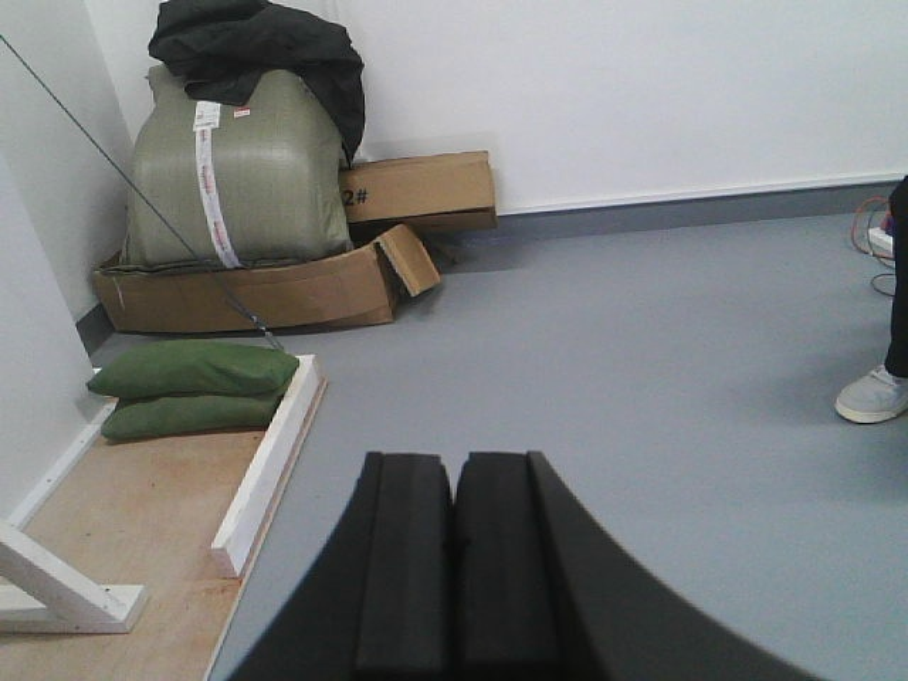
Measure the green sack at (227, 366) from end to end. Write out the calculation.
True span ≈ 46.0 cm
Opposite edges: (100, 370), (296, 365)
Span in the image = √((296 − 100)² + (370 − 365)²) = 196 px
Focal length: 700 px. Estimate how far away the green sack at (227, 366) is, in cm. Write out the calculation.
Depth = focal length × true span / span in the image = 700 × 46.0 / 196 = 164.3 cm
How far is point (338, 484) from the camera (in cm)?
150.1
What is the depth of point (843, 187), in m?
2.349
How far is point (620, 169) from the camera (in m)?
2.391
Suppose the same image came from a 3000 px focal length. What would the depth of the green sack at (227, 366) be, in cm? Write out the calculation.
Depth = focal length × true span / span in the image = 3000 × 46.0 / 196 = 704.1 cm
